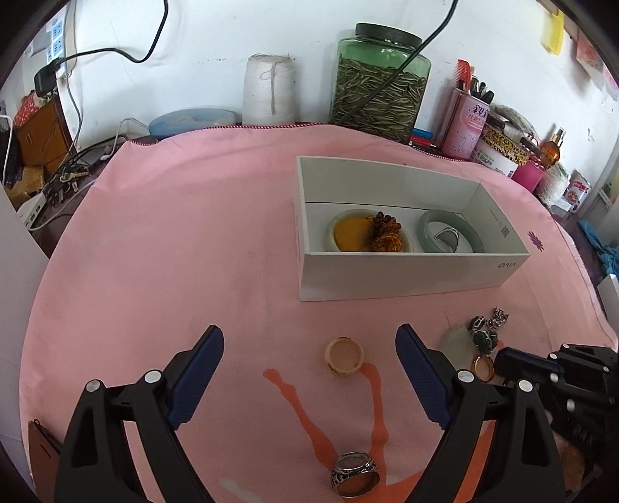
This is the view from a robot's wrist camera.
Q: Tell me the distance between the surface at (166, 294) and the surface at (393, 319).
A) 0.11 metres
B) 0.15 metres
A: B
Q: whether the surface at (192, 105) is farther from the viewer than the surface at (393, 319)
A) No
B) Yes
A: B
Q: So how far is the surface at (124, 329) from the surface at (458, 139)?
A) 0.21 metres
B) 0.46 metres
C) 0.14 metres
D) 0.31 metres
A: B
